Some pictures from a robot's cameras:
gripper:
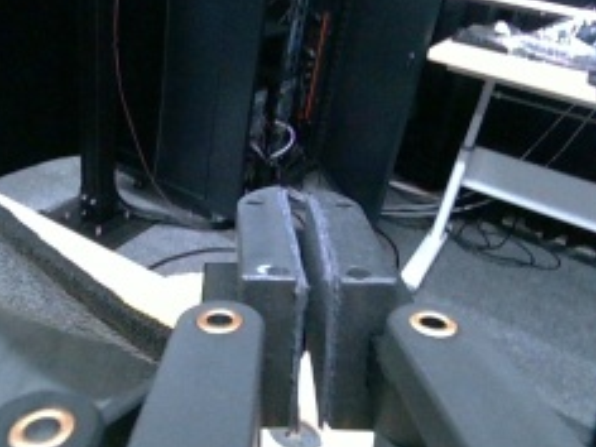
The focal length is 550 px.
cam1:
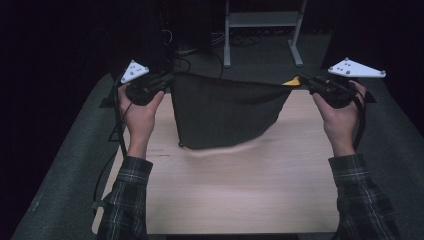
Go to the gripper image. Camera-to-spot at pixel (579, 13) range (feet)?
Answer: 5.4
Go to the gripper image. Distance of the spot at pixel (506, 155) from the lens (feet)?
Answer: 6.5
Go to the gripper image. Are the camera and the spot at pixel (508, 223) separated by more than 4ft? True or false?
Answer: True
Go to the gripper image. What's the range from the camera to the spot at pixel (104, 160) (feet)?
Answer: 5.2
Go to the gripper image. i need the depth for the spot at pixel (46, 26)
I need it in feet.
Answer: 5.1
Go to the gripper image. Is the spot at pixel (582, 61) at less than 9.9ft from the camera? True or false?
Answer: True
